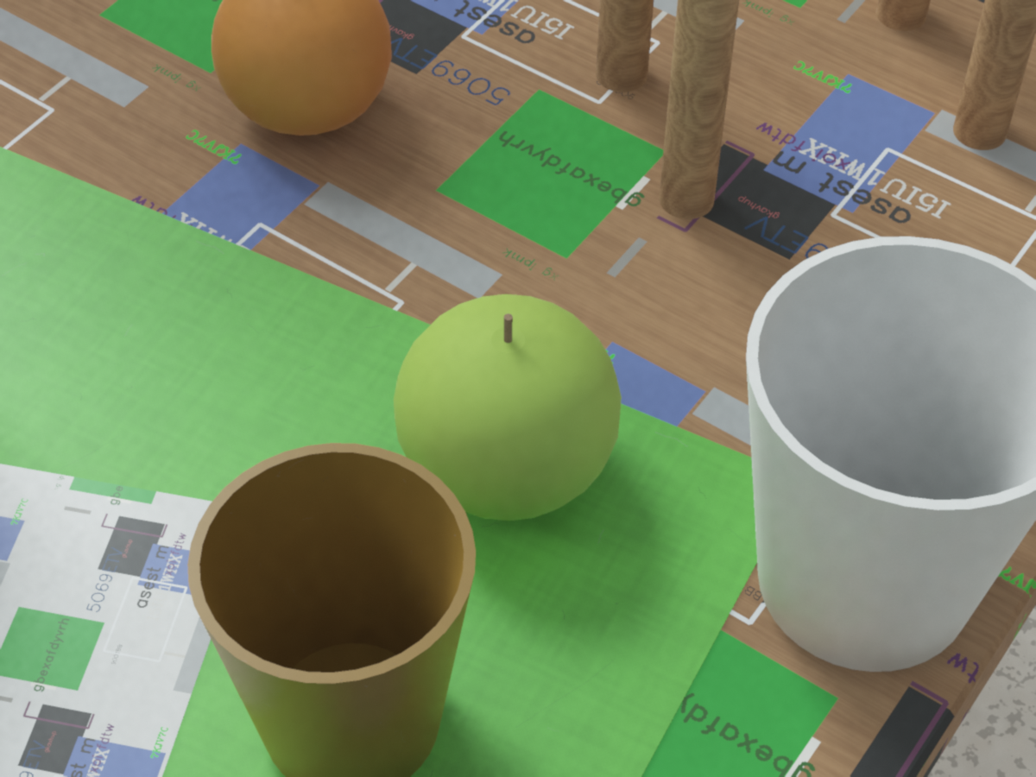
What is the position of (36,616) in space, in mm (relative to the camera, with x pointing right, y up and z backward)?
(-142, -67, -574)

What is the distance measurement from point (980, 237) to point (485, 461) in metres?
0.219

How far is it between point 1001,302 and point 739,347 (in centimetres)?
12.4

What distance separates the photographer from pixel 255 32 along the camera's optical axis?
659 mm

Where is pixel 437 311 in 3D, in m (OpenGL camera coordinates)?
(-0.027, 0.026, -0.650)

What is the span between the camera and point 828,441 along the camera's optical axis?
22.88 inches

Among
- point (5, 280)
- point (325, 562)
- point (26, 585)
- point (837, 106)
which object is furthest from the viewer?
point (837, 106)

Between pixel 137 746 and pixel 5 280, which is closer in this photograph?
pixel 137 746

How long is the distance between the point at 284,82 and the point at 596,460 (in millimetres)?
186

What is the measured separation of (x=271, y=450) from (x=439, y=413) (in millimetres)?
79

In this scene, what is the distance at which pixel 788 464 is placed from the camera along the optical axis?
495 mm

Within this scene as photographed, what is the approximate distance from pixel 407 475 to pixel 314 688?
2.60 inches

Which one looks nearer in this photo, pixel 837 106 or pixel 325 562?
pixel 325 562

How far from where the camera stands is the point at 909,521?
0.484 meters

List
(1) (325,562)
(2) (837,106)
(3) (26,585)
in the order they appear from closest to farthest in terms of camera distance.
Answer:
(1) (325,562) → (3) (26,585) → (2) (837,106)

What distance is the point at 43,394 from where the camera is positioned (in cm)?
62.6

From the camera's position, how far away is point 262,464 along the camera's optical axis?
1.665 ft

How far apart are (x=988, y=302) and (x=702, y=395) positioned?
119 mm

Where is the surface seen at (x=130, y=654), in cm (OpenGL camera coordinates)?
(-11.2, -7.7, -56.6)

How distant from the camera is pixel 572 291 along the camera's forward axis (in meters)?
0.656

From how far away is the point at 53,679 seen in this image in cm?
56.0

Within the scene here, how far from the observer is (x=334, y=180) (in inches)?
27.06
